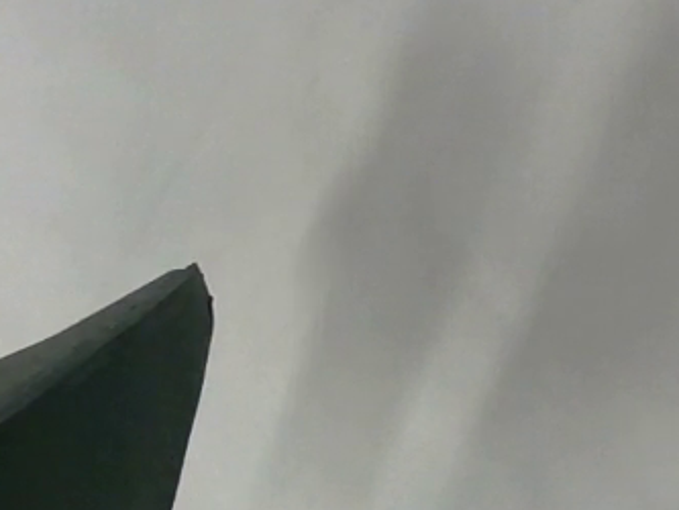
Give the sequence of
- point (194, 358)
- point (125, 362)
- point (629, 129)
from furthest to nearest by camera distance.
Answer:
1. point (629, 129)
2. point (194, 358)
3. point (125, 362)

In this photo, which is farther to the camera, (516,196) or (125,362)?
(516,196)

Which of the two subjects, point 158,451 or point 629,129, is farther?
point 629,129

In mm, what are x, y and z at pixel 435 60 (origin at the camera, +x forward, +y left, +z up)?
(190, -21, 43)

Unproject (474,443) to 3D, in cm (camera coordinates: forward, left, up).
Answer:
(20.1, -3.1, -4.3)

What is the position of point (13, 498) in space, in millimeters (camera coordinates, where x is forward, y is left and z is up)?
(93, 31, -23)

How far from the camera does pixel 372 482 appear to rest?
0.671 feet

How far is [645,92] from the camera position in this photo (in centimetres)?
18.7

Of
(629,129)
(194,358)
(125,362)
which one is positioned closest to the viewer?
(125,362)

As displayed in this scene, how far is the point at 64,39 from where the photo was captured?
0.644ft

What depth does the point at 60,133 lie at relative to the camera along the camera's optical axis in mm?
199

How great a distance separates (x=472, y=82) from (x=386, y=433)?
81mm

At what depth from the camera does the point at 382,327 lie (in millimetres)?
199

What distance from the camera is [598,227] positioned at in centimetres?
19.2

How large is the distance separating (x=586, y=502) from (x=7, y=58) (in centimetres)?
16.2

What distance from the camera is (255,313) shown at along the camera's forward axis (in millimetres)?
201

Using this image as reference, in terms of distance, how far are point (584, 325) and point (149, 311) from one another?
0.106 meters

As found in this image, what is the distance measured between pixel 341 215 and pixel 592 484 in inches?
3.31

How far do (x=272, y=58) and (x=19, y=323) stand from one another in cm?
8.0

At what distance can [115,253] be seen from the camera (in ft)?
0.662

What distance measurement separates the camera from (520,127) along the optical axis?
0.191 m

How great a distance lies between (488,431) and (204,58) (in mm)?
104
